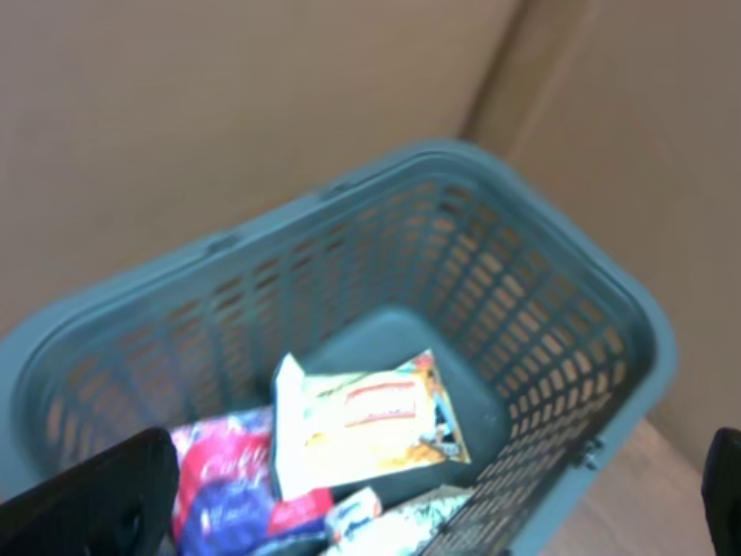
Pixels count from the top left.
**How close are the fingertips to the yellow snack packet, distance-wise? Answer in cm. Reply in plain English.**
The distance from the fingertips to the yellow snack packet is 43.4 centimeters.

